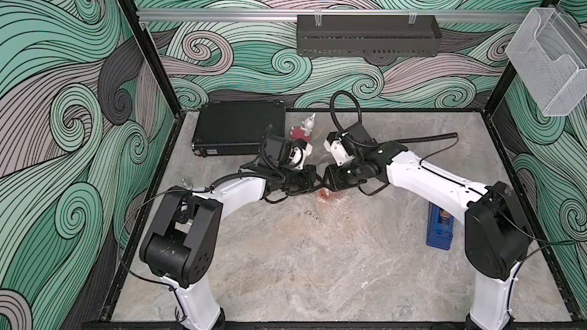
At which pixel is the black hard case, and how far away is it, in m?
(219, 130), 1.163 m
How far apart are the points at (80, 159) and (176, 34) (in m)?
0.47
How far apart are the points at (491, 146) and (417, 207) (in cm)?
38.5
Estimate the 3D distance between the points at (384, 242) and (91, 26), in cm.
94.2
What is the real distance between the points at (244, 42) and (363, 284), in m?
0.80
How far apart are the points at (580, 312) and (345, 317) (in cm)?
60.4
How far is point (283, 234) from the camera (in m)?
0.92
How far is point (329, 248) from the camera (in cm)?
89.7
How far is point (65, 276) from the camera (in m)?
0.73
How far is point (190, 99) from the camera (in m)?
1.24
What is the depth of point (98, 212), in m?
0.84
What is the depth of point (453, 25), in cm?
101.9
